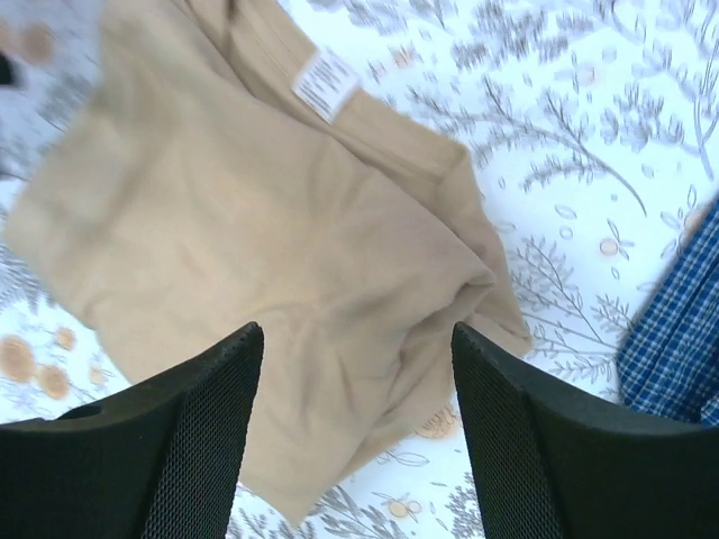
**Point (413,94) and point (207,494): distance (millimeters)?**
approx. 221 millimeters

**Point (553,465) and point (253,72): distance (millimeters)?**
approx. 266 millimeters

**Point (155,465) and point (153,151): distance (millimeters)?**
approx. 263 millimeters

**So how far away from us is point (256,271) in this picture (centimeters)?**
approx. 27.1 centimeters

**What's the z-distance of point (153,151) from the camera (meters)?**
approx. 0.287 meters

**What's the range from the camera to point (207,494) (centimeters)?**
approx. 9.6 centimeters

